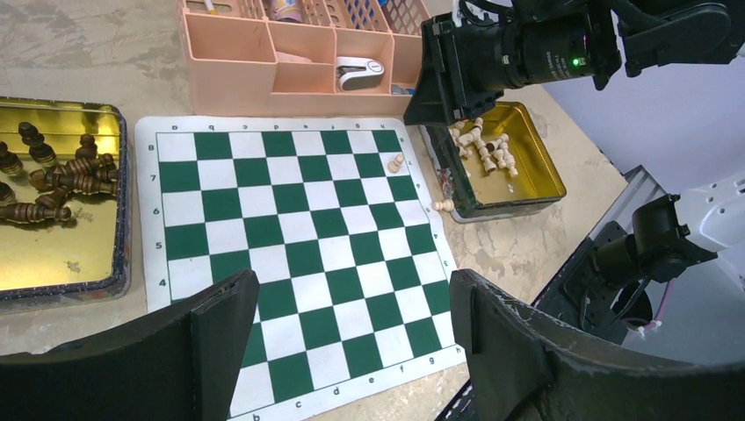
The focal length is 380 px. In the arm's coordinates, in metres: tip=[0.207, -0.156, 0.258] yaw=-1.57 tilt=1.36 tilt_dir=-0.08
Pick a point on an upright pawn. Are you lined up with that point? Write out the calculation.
Upright pawn: at (396, 163)
Spot straight below the gripper: (275, 363)
Offset right in the image ≈ 0.122 m
Offset up in the image ≈ 0.256 m
Image right, in the arm's axes = (cos(yaw), sin(yaw)) = (cos(-1.57), sin(-1.57)) = (0.001, -1.000)
Image up, in the arm's axes = (-sin(yaw), cos(yaw)) = (1.000, 0.001)
Move = offset right * image right + offset up * image up = 0.122 * (0.001, -1.000) + 0.256 * (1.000, 0.001) = (0.256, -0.122) m
New position = tip + move = (0.207, -0.156) + (0.256, -0.122) = (0.463, -0.278) m
Length of the move = sqrt(0.256^2 + (-0.122)^2) = 0.284 m
Lined up (within 0.02 m)? 0.284 >= 0.02, so no
